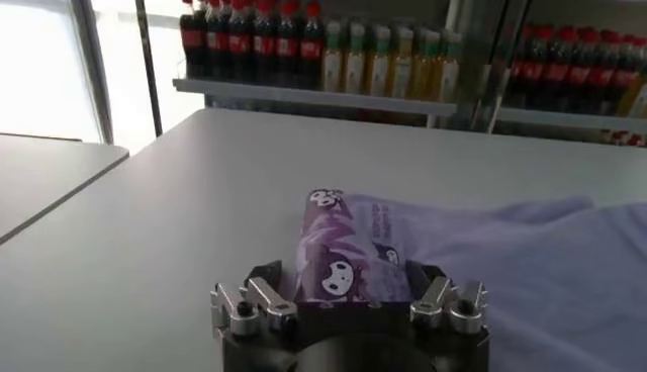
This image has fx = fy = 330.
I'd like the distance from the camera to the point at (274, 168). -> approx. 14.8 in
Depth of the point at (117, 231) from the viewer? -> approx. 10.1 in
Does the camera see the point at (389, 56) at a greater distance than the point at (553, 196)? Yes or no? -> yes
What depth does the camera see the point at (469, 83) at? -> approx. 39.0 in
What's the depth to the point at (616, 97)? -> approx. 41.2 in
